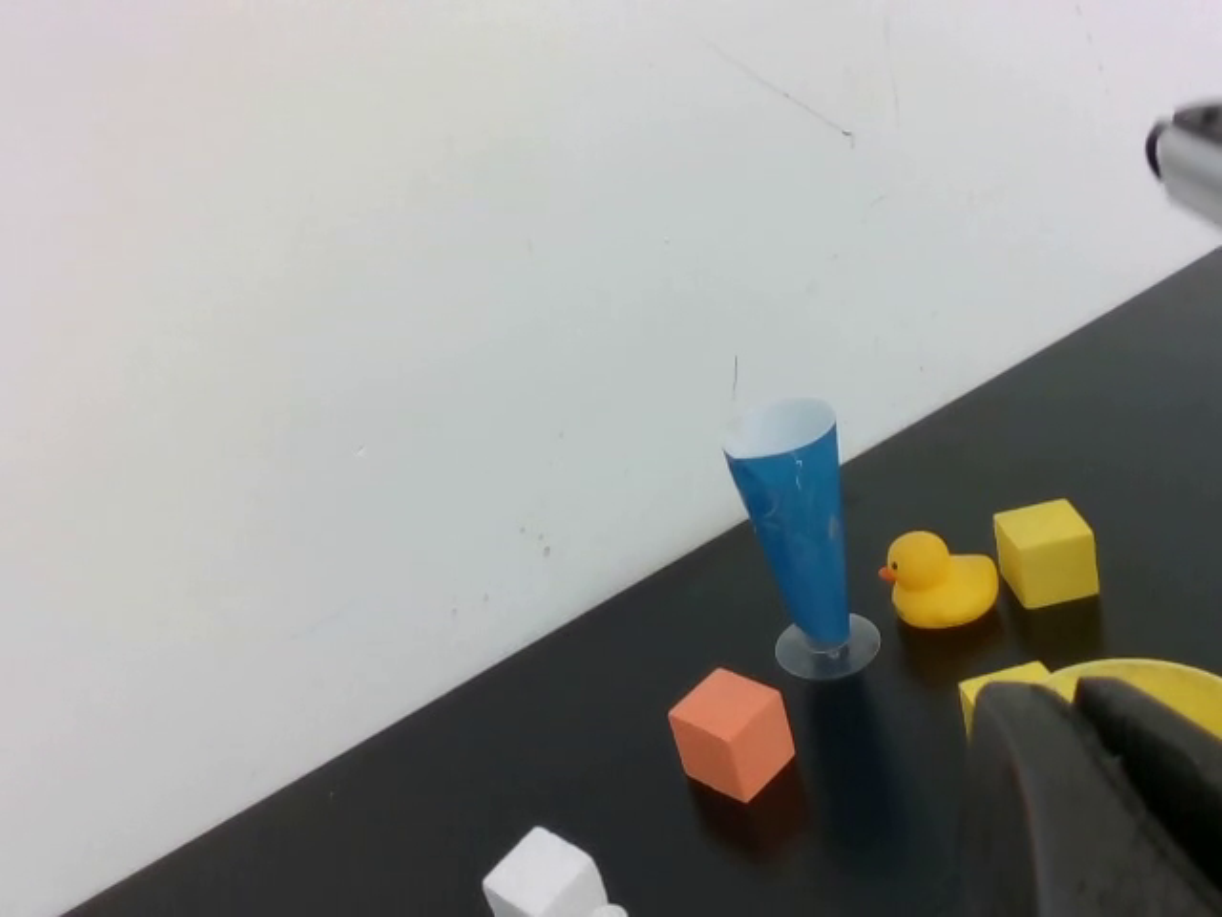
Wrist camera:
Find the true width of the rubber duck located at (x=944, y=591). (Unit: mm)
About 54 mm.
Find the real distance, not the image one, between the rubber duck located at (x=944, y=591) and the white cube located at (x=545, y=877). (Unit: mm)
About 244 mm.
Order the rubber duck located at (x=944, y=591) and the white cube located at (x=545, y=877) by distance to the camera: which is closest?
The white cube.
